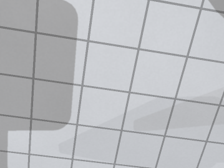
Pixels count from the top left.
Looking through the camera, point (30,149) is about 13.1 cm away.
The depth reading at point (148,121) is 12.5 cm.
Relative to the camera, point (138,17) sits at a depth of 10.8 cm.
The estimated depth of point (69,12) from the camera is 10.7 cm.
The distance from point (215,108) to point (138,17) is 4.0 cm.
